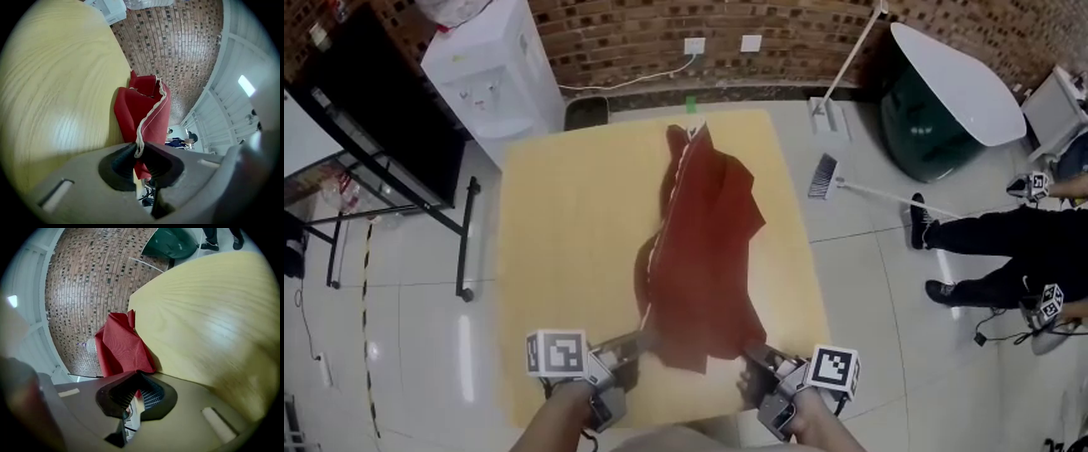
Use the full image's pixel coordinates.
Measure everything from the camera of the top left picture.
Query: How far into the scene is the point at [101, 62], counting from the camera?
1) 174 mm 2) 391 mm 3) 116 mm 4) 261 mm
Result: 3
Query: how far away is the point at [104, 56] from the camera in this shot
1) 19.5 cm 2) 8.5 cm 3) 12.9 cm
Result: 3
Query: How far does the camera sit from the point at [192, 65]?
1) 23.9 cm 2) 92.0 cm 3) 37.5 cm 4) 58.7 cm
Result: 2
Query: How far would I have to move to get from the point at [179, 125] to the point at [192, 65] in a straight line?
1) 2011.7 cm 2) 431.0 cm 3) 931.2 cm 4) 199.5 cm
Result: 2
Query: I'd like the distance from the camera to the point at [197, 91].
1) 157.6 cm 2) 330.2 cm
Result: 1
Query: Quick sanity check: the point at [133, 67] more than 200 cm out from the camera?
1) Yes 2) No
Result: 2
